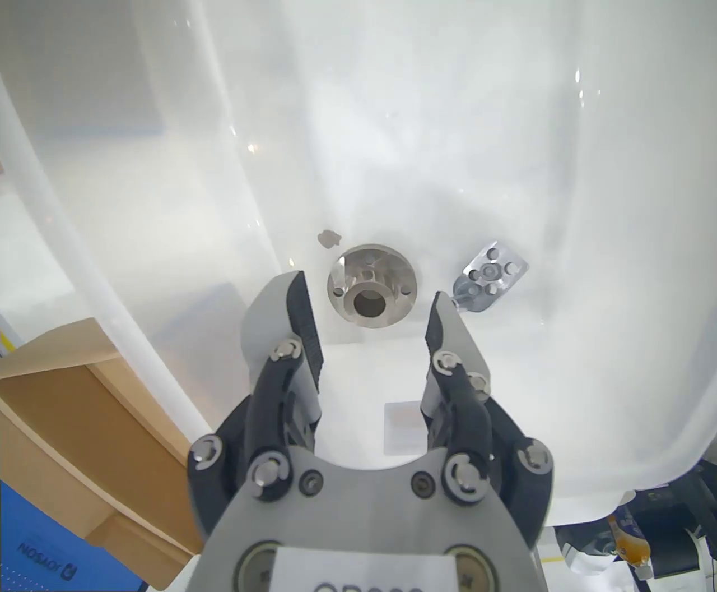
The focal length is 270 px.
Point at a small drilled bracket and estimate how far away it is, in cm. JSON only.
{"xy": [489, 276], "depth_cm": 15.4}
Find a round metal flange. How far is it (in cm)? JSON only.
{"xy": [372, 286], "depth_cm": 14.8}
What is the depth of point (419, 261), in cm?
15.5
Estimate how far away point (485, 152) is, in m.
0.125
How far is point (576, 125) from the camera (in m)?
0.114
